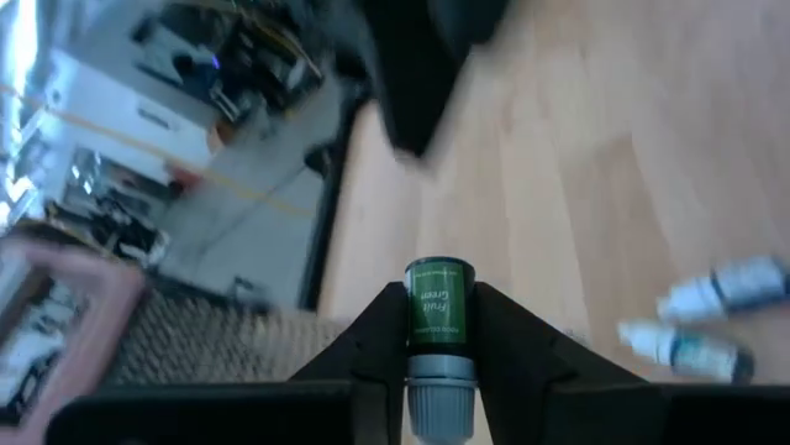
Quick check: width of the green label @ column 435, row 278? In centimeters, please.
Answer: 1.2 centimeters or so.
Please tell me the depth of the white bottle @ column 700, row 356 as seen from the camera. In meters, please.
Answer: Maybe 0.163 meters.
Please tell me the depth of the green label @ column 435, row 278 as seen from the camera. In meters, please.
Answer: It's about 0.095 meters away.
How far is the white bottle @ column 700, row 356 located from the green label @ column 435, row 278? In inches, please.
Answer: About 5.5 inches apart.
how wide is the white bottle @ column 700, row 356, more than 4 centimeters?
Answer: no
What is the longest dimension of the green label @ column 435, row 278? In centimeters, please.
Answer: That's around 1.9 centimeters.
